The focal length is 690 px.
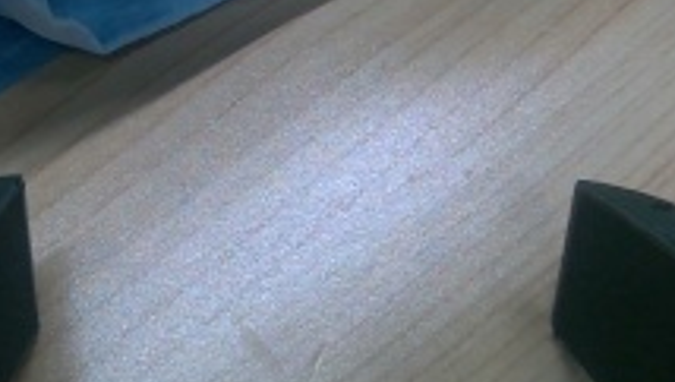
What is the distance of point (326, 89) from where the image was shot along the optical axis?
0.410ft

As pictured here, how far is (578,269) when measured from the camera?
92mm

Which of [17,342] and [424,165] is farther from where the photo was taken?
[424,165]

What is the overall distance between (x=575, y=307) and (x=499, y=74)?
5.1cm

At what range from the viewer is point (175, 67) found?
123 mm

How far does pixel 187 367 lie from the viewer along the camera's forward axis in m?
0.099

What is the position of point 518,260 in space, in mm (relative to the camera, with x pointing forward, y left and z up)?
(114, -28, -11)

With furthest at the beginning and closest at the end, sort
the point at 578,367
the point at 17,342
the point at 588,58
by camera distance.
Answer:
the point at 588,58
the point at 578,367
the point at 17,342

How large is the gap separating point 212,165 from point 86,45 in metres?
0.029

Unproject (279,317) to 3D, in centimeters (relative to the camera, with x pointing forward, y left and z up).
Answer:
(10.5, 0.9, -1.9)

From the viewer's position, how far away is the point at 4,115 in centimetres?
11.4

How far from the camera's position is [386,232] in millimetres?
114

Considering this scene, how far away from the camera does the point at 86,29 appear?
10.6cm

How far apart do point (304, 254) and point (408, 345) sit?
21mm

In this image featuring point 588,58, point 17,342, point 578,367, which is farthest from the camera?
point 588,58

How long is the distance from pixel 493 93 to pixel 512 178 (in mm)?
18

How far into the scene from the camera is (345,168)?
118mm

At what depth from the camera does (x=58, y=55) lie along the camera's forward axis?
0.121m

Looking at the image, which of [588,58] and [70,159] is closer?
[70,159]

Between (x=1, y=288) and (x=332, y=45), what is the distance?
0.077m

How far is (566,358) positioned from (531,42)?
0.197 feet

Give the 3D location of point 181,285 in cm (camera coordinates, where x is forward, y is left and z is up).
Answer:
(10.5, 2.4, -1.5)
